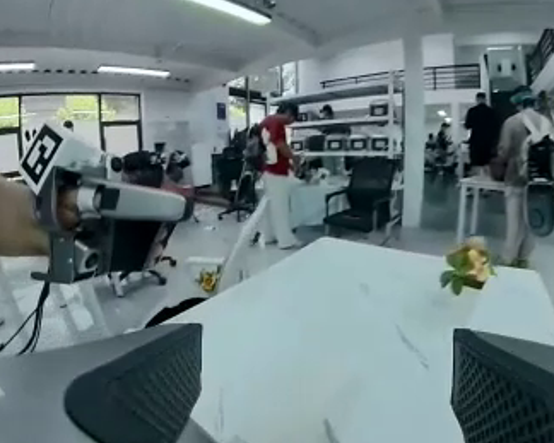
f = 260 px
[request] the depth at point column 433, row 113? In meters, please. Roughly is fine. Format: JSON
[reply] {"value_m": 7.1}
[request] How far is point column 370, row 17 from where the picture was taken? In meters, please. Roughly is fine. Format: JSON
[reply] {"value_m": 2.8}
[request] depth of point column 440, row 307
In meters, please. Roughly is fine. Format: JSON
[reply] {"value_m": 0.5}
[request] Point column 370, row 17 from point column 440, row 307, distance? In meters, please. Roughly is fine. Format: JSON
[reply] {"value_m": 3.9}
